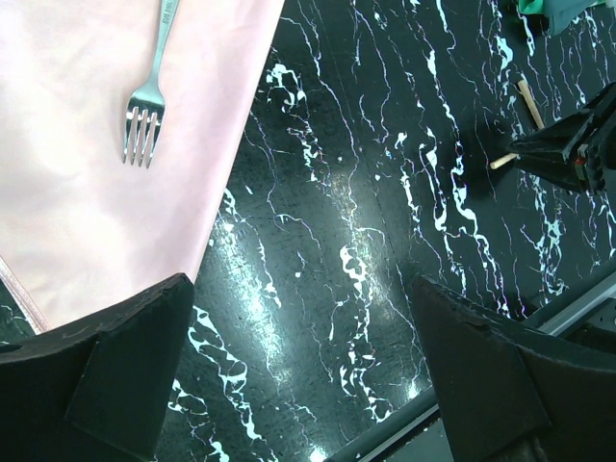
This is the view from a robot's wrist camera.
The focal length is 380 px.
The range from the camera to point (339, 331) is 0.394 m.
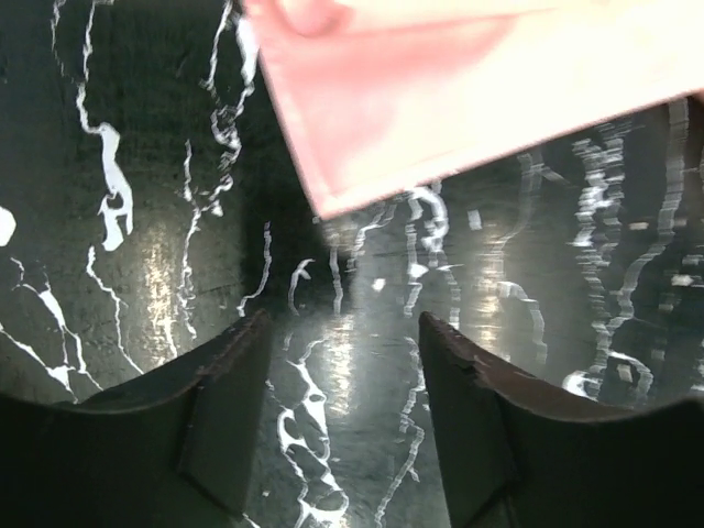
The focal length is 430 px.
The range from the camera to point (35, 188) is 0.174 m.
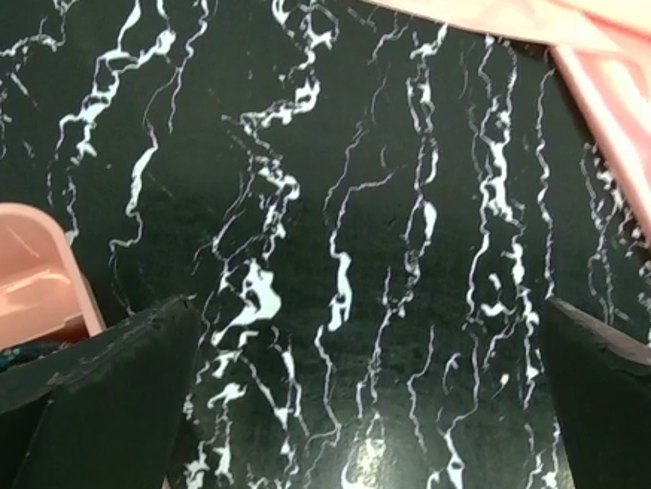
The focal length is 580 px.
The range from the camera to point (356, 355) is 0.377 m.
